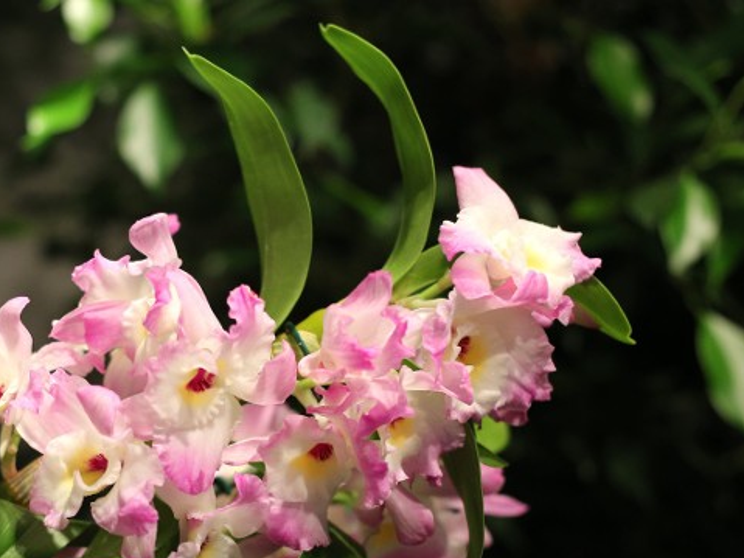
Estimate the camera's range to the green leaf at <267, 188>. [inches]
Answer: 36.9
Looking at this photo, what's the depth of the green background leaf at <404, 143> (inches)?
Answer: 37.0
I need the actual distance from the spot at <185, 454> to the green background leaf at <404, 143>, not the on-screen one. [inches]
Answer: 7.7
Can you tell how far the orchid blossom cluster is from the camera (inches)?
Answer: 35.3
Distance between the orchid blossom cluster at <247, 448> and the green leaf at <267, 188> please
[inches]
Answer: 5.1
